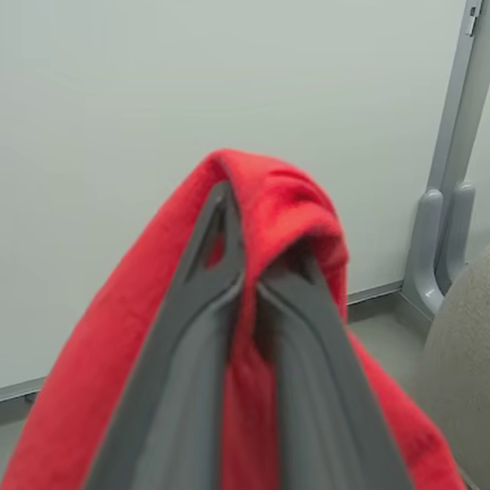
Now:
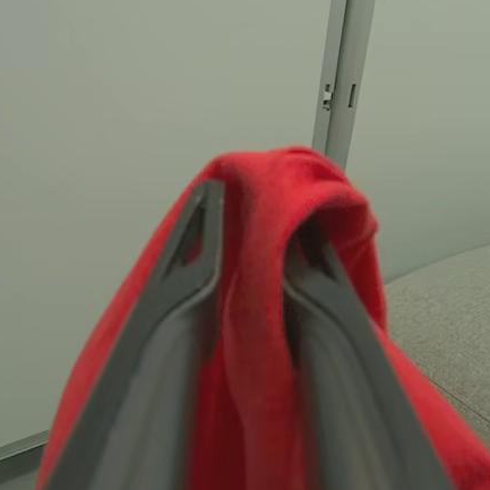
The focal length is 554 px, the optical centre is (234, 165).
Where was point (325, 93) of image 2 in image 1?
[469, 17]
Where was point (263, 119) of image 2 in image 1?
[402, 44]
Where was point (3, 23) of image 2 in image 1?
out of view
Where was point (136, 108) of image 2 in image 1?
[274, 27]
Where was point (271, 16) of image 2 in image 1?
out of view
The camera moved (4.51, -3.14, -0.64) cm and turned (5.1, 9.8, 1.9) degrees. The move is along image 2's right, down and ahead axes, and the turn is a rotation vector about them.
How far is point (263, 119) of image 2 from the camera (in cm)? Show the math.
In image 1: (402, 44)
Lens distortion: small
Without the rotation = (402, 44) rotated by (-5.1, -9.8, -1.9) degrees = (298, 95)
Parallax in x = 298 - 263 = 35 px
Pixels from centre = 298 - 234 = 64 px
Depth = (focal length · move right - pixels from centre · move ahead) / parallax = (554 · 4.51 - 64 · (-0.64)) / 35 = (2498.54 - (-40.96)) / 35 = 2539.5 / 35 = 72.6 cm
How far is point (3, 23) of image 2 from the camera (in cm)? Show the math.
In image 1: out of view, so can't triangulate
Depth by eye ≈ 50.5 cm
